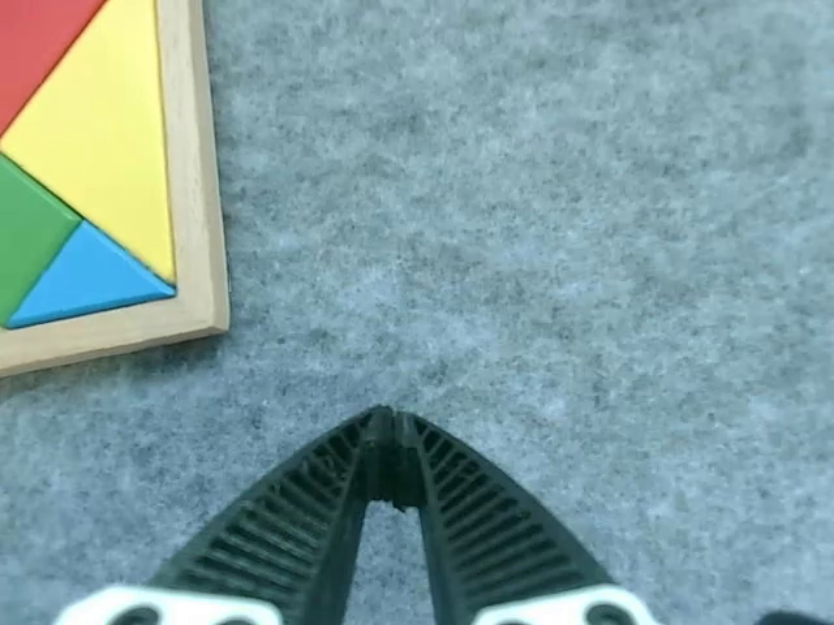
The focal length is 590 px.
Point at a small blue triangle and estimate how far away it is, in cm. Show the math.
Location: (94, 276)
Endpoints: (74, 230), (91, 312)
Apparent size = sqrt((91 - 74)**2 + (312 - 230)**2) = 84 px
Actual size ~ 2.2 cm
Depth = focal length * actual size / apparent size = 590 * 2.2 / 84 = 15.5 cm
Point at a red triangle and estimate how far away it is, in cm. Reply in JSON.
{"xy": [39, 29], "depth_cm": 16.6}
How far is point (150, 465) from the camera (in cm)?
14.7
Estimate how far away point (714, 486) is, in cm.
12.9
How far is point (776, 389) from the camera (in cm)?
13.1
